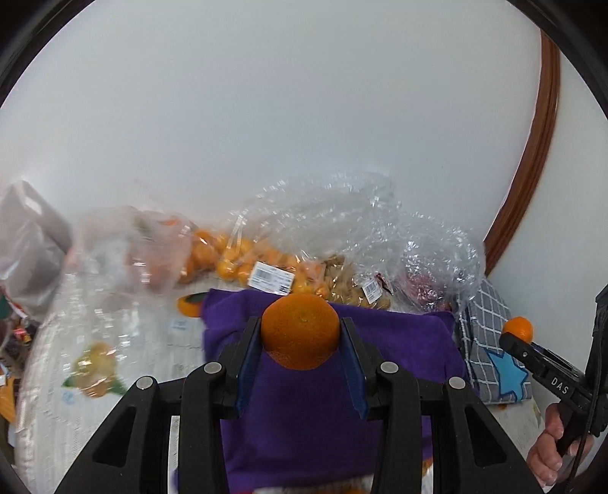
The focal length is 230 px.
Find the depth of the spot at (x=154, y=247). Round it.
0.23 metres.

Pick the nearer of the spot at (x=268, y=316) and the spot at (x=320, y=390).
Closer: the spot at (x=268, y=316)

Estimate the distance between the camera and the spot at (x=243, y=453). Round it.
Depth: 0.14 metres.

